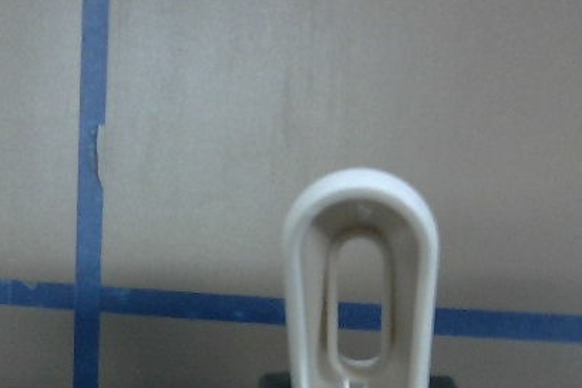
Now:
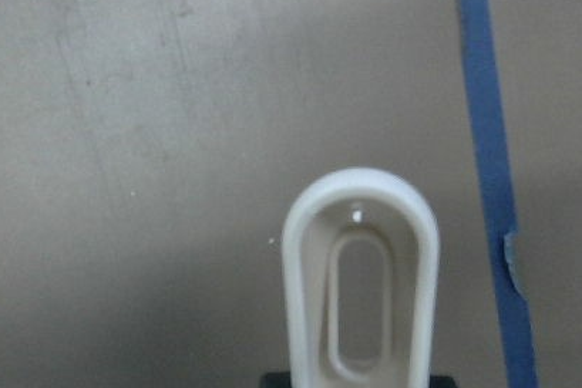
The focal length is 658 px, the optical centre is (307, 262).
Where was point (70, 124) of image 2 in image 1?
out of view
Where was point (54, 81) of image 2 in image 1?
out of view
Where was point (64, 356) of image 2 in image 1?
out of view
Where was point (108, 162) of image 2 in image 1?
out of view
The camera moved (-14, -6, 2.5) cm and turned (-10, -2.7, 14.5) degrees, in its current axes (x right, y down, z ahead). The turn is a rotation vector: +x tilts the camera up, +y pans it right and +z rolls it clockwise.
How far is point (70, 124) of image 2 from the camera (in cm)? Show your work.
Same point in image 1: out of view, so can't triangulate
Estimated depth ≈ 23.0 cm
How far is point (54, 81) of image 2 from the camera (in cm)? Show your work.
Same point in image 1: out of view, so can't triangulate
Estimated depth ≈ 22.7 cm
